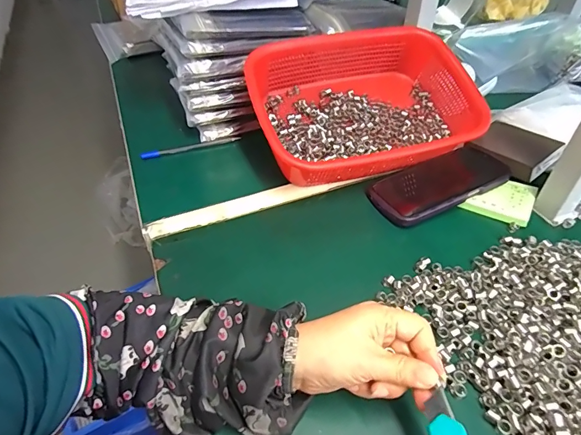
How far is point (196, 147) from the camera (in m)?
0.57
